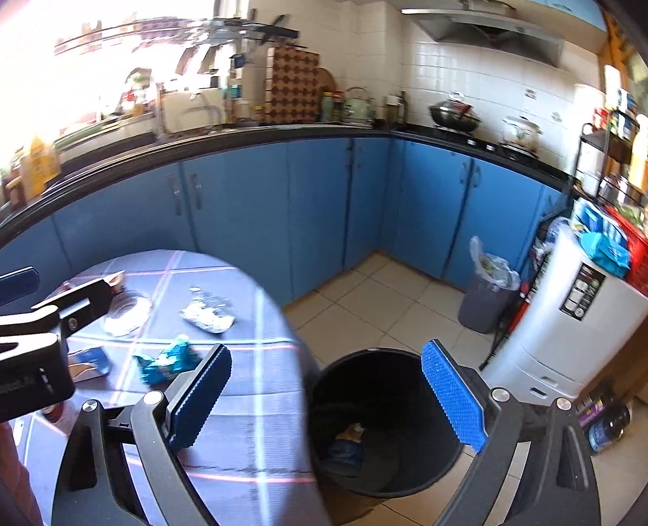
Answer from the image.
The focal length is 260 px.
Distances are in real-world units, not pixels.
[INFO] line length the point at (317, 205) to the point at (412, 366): 80cm
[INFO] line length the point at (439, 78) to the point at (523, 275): 140cm
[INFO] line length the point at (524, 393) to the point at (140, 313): 97cm
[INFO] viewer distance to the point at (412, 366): 35cm
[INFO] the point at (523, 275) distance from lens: 94cm
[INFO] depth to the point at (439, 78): 129cm
